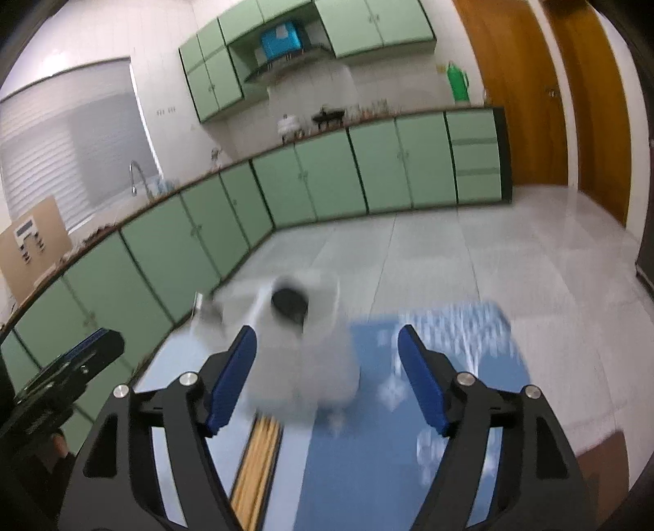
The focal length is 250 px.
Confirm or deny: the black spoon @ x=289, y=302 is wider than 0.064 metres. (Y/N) N
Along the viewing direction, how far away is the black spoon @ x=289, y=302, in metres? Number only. 0.230
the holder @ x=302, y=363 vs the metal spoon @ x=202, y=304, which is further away metal spoon
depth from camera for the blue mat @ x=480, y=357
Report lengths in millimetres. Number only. 227
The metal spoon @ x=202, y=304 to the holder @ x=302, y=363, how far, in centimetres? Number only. 12.9
